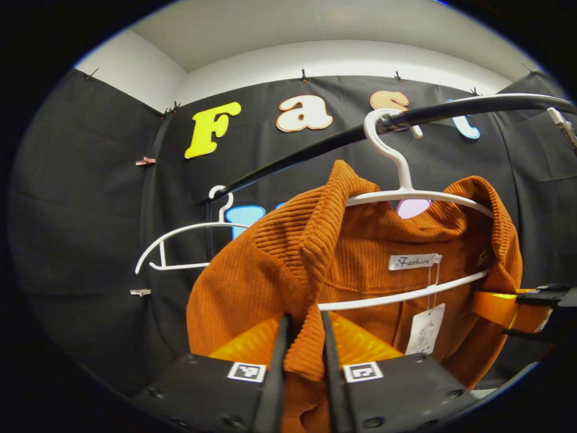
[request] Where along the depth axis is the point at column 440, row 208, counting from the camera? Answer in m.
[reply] 0.151 m.
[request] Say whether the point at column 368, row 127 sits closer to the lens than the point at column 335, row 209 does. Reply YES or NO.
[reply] NO.
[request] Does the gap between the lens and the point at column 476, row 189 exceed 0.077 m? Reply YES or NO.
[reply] YES.
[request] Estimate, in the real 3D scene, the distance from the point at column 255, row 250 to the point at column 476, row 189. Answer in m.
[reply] 0.209 m.
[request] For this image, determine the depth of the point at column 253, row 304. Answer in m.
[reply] 0.130 m.
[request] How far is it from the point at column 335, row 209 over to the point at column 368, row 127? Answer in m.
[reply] 0.093 m.
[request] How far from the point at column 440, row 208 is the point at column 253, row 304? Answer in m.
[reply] 0.189 m.
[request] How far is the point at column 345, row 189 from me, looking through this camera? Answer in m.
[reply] 0.127 m.
